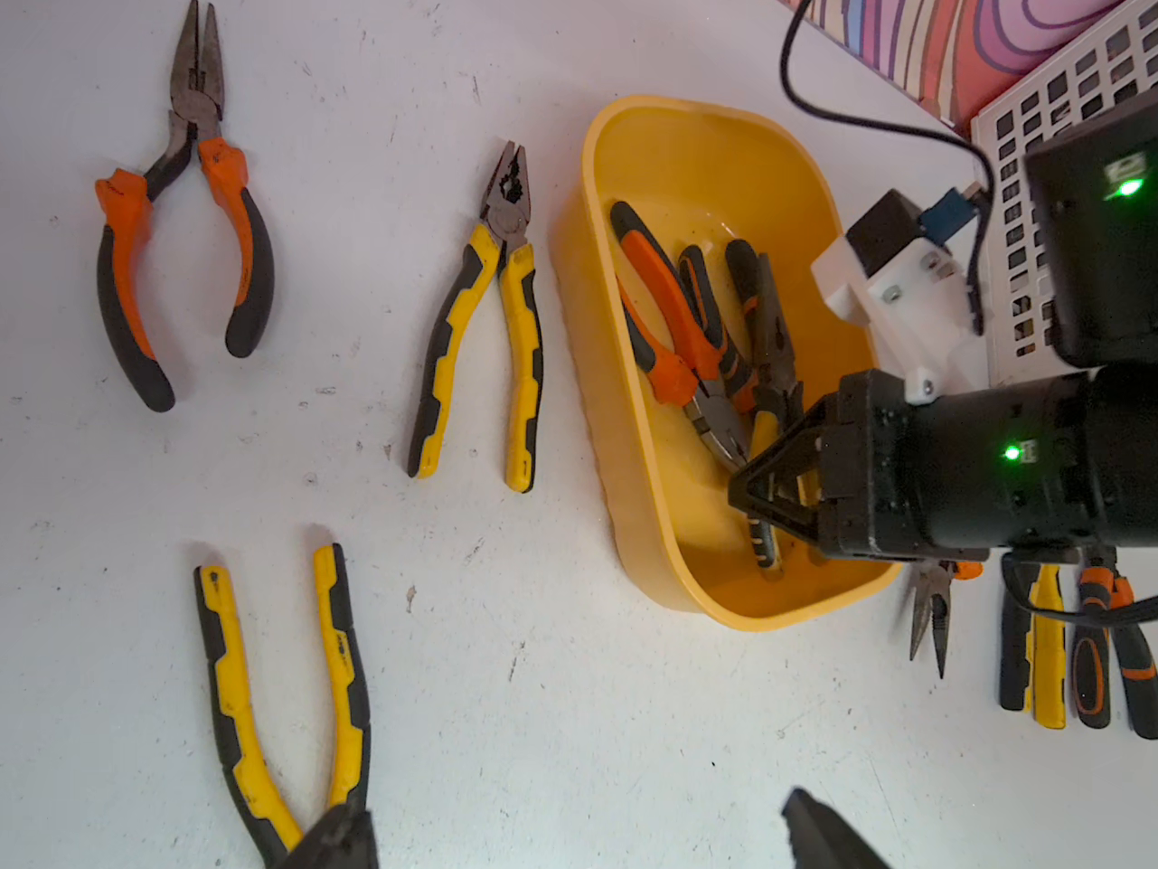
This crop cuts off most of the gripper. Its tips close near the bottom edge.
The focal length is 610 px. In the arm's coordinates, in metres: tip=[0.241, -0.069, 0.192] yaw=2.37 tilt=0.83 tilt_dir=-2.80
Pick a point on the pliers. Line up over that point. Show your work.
Pliers: pixel (129, 193)
Going straight down, the gripper lands at: (385, 729)
Error right in the picture ~ -0.113 m
Error up in the picture ~ 0.191 m
Picture right, in the arm's axes = (cos(yaw), sin(yaw)) = (cos(2.37), sin(2.37)) = (-0.717, 0.697)
Picture up, in the arm's axes = (-sin(yaw), cos(yaw)) = (-0.697, -0.717)
Move = error right * picture right + error up * picture up = -0.113 * (-0.717, 0.697) + 0.191 * (-0.697, -0.717) = (-0.052, -0.216) m
New position = tip + move = (0.241, -0.069) + (-0.052, -0.216) = (0.189, -0.285) m
Distance to move = sqrt((-0.052)**2 + (-0.216)**2) = 0.222 m
Lined up already (within 0.02 m)? 0.222 >= 0.02, so no
